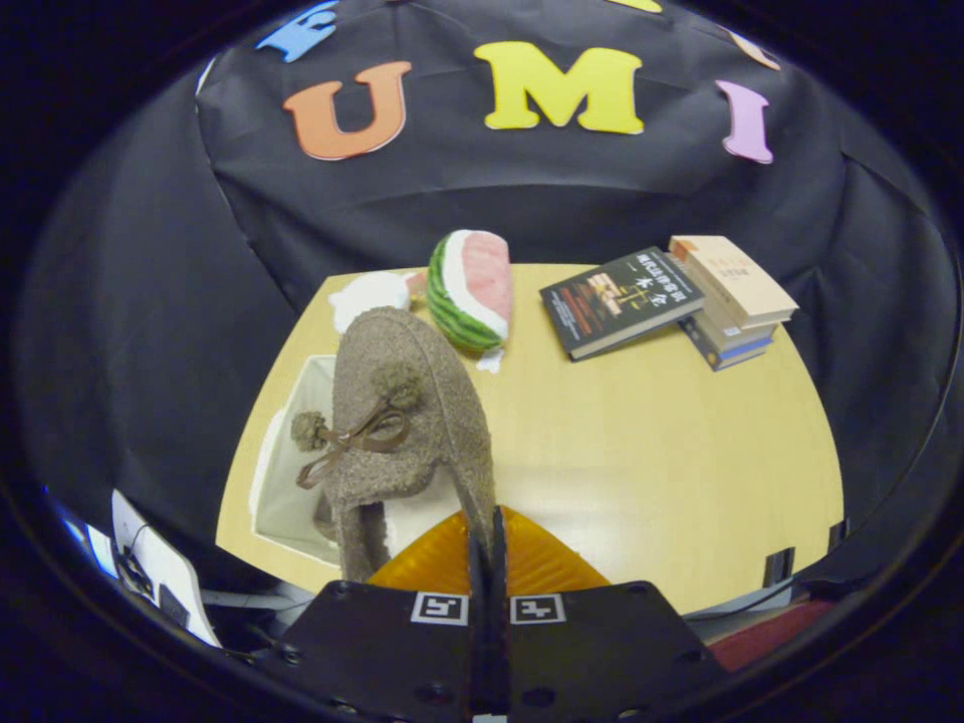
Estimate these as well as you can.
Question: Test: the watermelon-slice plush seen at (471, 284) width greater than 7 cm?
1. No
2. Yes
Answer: 2.

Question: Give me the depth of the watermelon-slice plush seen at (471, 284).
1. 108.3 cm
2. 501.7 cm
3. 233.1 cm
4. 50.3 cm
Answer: 4.

